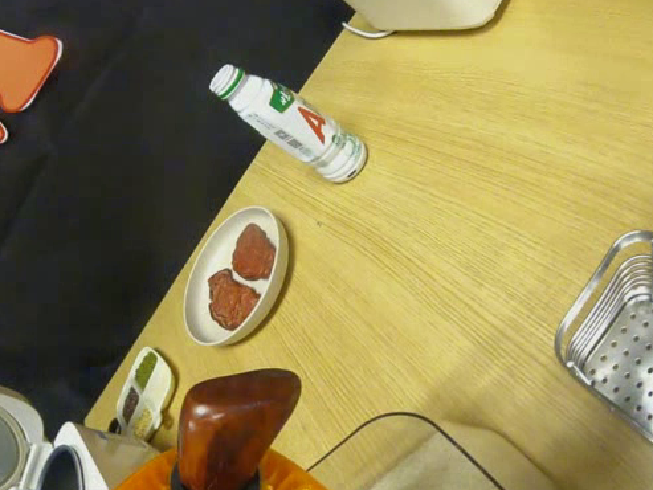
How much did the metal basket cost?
Can't tell from the photo.
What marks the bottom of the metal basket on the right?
Rows of small round holes.
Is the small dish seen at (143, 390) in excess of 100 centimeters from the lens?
no
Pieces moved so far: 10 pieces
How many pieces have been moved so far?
So far, 10 pieces have been moved.
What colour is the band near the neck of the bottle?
The band near the neck of the bottle is green.
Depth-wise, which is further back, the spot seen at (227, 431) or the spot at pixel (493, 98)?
spot at pixel (493, 98)
